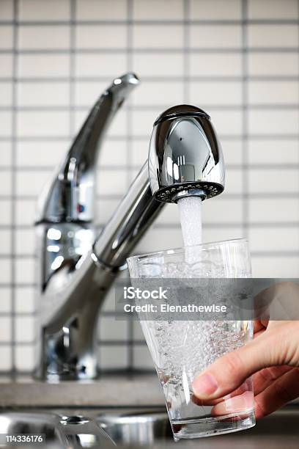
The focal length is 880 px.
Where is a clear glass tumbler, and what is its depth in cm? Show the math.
Location: (196, 339)
Opposite edges: (189, 246), (205, 436)
Size in pixels = √((205 − 189)² + (436 − 246)²) = 191 px
Actual size ≈ 11.4 cm
Depth = focal length × actual size ÷ size in pixels = 880 × 11.4 ÷ 191 = 52.5 cm
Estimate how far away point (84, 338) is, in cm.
76.1
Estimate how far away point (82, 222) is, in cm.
77.4
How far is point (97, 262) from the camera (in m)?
0.70
